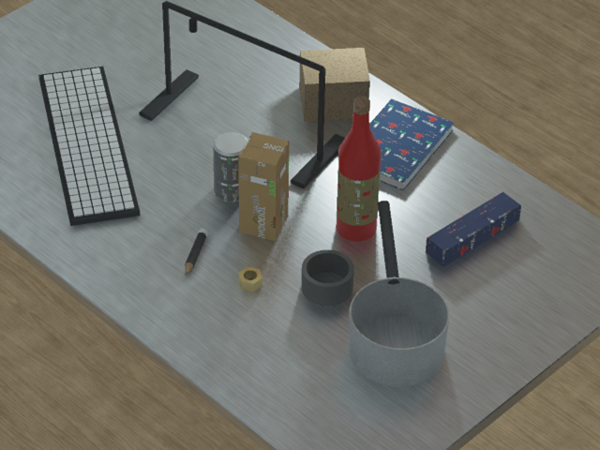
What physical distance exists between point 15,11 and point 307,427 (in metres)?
1.27

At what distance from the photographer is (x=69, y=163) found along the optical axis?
370.8 centimetres

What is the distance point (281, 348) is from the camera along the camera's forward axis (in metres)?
3.40

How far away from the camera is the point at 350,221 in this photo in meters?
3.56

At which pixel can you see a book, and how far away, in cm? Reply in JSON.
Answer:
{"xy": [406, 141], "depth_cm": 376.3}

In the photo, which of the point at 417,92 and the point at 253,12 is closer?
the point at 253,12

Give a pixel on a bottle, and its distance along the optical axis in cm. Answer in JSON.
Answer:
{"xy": [358, 177], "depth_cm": 348.2}

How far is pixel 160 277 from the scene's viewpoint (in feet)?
11.53

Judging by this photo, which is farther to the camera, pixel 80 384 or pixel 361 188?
pixel 80 384

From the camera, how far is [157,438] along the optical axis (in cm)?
445.6

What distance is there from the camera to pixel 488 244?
3.59m

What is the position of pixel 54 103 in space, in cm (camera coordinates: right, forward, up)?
(-47.8, 383.4, 23.7)

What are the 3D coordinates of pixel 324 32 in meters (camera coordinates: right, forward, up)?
(0.070, 5.540, 0.543)

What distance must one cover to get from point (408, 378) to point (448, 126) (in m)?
0.66

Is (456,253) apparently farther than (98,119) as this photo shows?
No

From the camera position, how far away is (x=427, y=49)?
18.015 feet

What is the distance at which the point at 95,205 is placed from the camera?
362.5cm

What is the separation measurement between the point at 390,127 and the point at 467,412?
28.11 inches

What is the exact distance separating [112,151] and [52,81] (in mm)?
246
